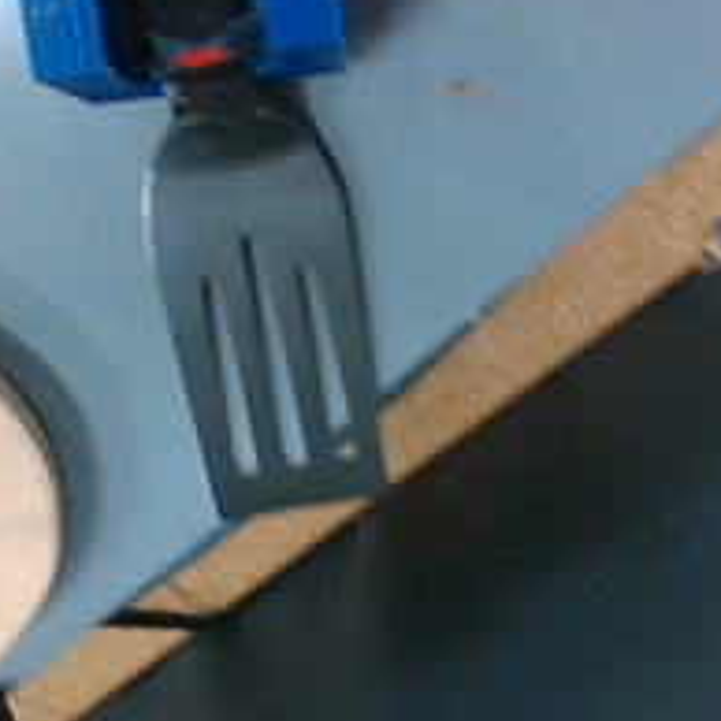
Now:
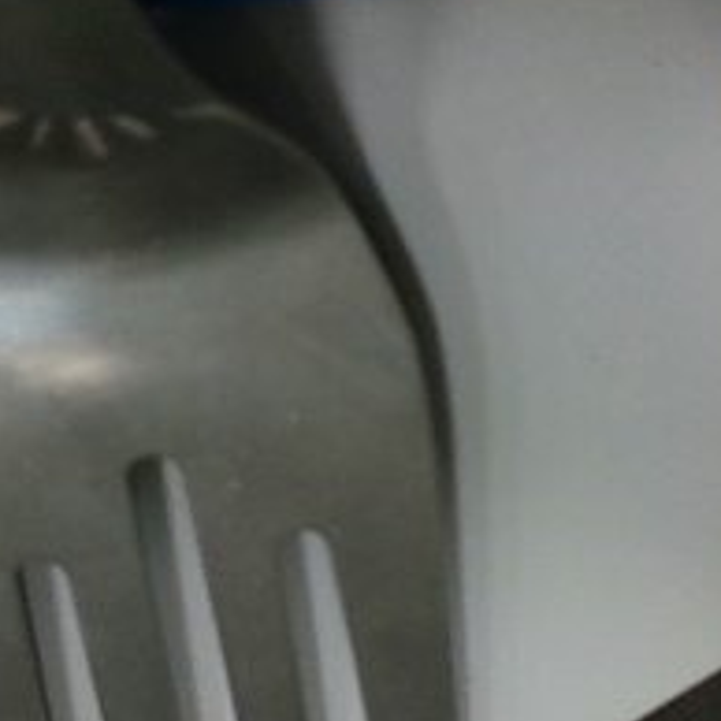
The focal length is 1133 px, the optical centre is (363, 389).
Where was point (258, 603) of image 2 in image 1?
[290, 291]
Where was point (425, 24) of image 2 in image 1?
[340, 82]
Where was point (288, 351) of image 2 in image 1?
[299, 194]
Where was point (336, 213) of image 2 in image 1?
[308, 145]
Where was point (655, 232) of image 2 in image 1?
[425, 150]
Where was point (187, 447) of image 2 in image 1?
[266, 230]
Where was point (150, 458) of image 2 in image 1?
[248, 237]
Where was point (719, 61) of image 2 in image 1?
[440, 91]
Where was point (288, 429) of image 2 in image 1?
[300, 222]
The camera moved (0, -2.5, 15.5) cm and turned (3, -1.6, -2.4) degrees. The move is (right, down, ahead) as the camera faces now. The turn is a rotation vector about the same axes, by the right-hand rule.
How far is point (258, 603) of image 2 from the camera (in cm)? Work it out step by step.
In image 1: (290, 291)
Lens distortion: small
Corrected for the turn = (290, 291) rotated by (-3, 1.6, 2.4) degrees = (325, 348)
Disparity in y = 348 - 603 = -255 px
Pixels from centre = 348 - 389 = -41 px
Depth = (focal length * move down - pixels from centre * move ahead) / disparity = (1133 * (-2.5) - (-41) * 15.5) / (-255) = (-2832.5 - (-635.5)) / (-255) = -2197 / (-255) = 8.6 cm
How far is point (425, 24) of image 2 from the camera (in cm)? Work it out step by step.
In image 1: (340, 82)
Lens distortion: small
Corrected for the turn = (340, 82) rotated by (-3, 1.6, 2.4) degrees = (383, 145)
Disparity in y = 145 - 24 = 121 px
Pixels from centre = 145 - 389 = -244 px
Depth = (focal length * move down - pixels from centre * move ahead) / disparity = (1133 * (-2.5) - (-244) * 15.5) / 121 = (-2832.5 - (-3782)) / 121 = 949.5 / 121 = 7.8 cm
